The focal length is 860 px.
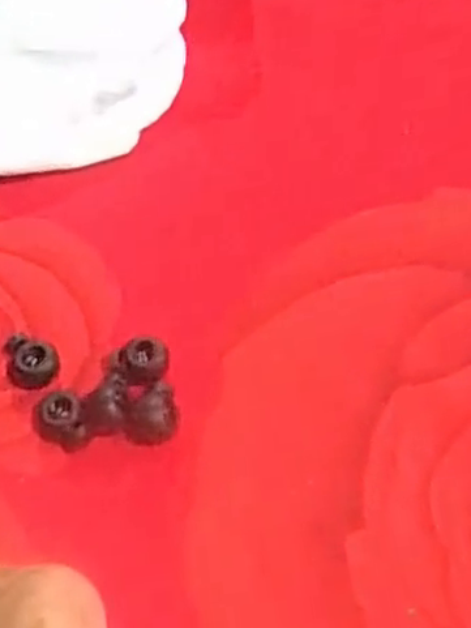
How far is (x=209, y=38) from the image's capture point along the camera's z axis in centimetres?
36.2

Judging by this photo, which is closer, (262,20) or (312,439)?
(312,439)

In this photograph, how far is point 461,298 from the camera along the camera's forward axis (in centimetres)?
30.2

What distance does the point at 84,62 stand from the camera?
1.051ft

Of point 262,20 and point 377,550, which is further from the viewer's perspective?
point 262,20

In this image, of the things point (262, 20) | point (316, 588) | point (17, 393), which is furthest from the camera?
point (262, 20)

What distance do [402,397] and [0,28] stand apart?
0.673ft

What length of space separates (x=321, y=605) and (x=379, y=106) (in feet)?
0.623

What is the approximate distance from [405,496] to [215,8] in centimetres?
22.6

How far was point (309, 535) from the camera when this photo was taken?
0.266 metres

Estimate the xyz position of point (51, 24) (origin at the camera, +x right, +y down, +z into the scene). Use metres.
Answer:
(-0.072, -0.113, 0.322)

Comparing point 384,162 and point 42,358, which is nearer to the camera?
point 42,358

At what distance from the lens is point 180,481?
27.3 cm

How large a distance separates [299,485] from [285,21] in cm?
20.6

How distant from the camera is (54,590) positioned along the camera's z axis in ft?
0.613

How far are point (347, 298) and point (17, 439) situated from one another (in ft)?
0.397

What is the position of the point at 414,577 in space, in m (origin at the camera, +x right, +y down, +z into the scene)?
(0.051, 0.075, 0.259)

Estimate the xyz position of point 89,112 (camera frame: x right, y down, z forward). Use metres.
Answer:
(-0.056, -0.077, 0.319)

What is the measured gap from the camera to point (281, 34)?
367 mm

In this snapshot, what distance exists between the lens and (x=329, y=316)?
29.9 cm

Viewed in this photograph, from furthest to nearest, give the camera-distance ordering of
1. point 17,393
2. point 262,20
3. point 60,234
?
point 262,20
point 60,234
point 17,393

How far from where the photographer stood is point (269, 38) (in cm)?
36.6

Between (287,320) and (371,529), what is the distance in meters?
0.073
